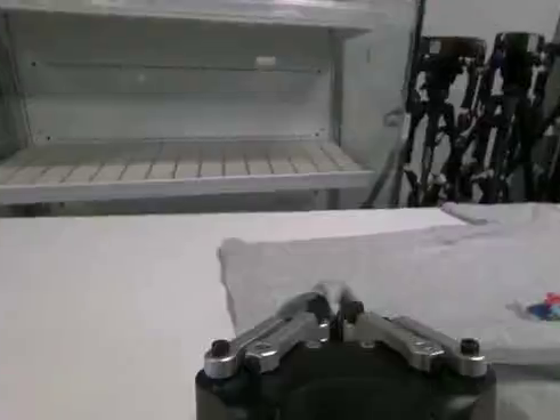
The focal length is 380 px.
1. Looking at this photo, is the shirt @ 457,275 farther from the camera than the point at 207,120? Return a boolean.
false
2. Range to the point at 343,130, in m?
1.146 metres or so.
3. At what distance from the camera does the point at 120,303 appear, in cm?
The camera is 36.3 centimetres from the point at 120,303.
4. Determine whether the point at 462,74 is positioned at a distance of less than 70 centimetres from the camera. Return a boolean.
false
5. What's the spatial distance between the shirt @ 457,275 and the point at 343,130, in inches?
They're about 31.8 inches apart.
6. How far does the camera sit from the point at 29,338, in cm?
Estimated at 32.1 centimetres.
